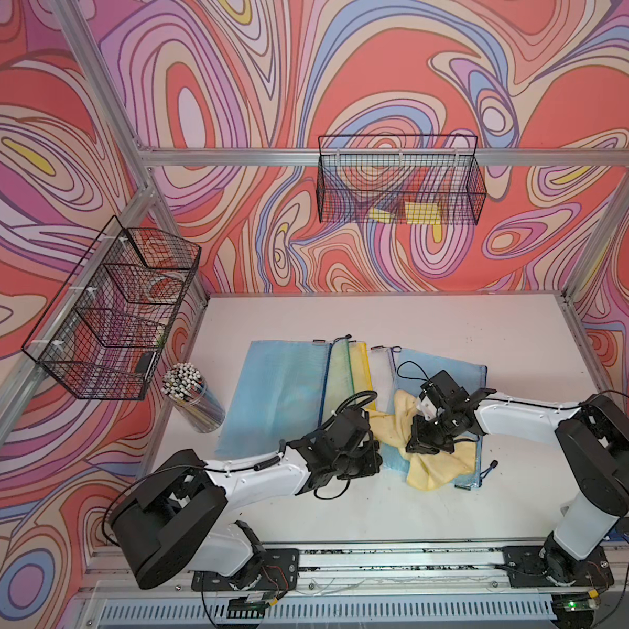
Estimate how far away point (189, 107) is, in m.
0.840
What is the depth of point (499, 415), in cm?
62.4
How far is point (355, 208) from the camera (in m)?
1.041
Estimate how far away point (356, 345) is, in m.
1.098
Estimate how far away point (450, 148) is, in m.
0.920
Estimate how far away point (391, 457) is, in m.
0.885
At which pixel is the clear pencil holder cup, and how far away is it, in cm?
(184, 385), 80.9 cm
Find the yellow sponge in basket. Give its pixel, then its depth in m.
(423, 212), 0.932 m
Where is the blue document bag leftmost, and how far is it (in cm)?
(279, 390), 101.3 cm
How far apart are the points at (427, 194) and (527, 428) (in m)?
0.687
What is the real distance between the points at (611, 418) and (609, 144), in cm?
73.9
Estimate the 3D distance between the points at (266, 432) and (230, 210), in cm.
59.7
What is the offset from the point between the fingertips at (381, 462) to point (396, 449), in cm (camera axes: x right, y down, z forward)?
3.5, -1.7, 3.3
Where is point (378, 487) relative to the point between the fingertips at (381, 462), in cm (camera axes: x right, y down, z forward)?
-0.7, 5.6, -0.1
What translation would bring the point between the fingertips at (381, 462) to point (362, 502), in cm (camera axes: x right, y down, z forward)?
-4.2, 8.1, -2.4
